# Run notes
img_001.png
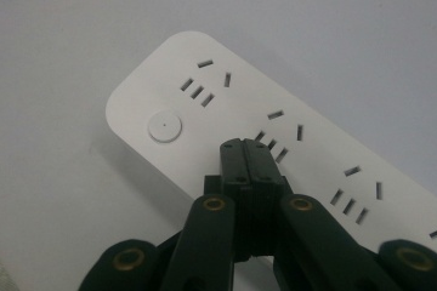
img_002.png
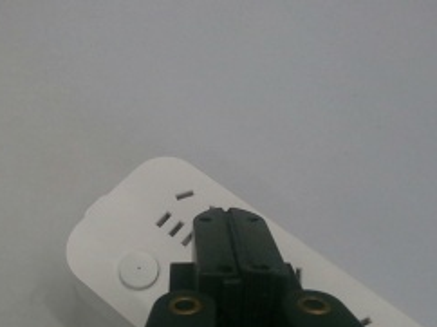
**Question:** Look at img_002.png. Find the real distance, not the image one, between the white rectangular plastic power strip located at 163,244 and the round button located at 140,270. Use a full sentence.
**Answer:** As the crow flies, the white rectangular plastic power strip located at 163,244 to the round button located at 140,270 is 0.014 meters.

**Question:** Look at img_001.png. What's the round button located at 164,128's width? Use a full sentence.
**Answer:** Width-wise, the round button located at 164,128 comes in at 0.015 meters.

